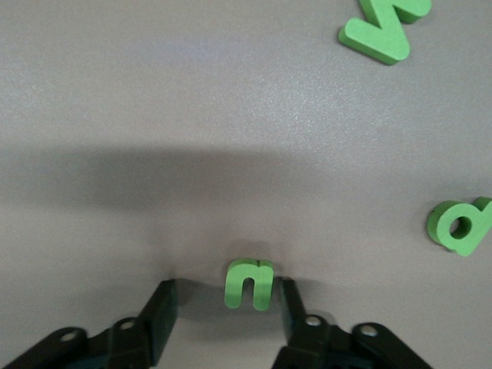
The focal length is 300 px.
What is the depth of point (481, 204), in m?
0.146
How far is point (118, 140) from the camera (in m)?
0.142
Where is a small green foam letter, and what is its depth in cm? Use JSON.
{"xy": [473, 218], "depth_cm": 14.4}
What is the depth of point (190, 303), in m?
0.154
